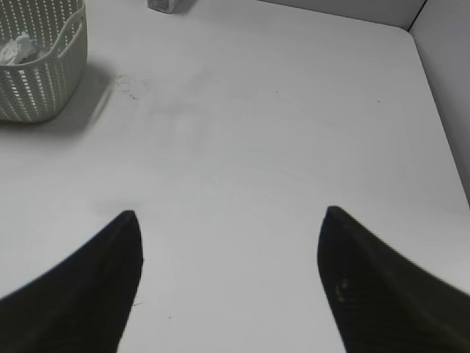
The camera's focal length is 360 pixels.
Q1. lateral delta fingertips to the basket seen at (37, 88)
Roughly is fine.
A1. To line the gripper up with the basket seen at (37, 88), it needs to move 0.18 m to the left.

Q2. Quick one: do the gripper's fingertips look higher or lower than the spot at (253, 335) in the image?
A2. The gripper's fingertips are higher in the image.

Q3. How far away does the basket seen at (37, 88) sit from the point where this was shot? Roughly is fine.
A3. The camera sees the basket seen at (37, 88) at a depth of 0.35 m.

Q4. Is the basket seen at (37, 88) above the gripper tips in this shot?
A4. Yes.

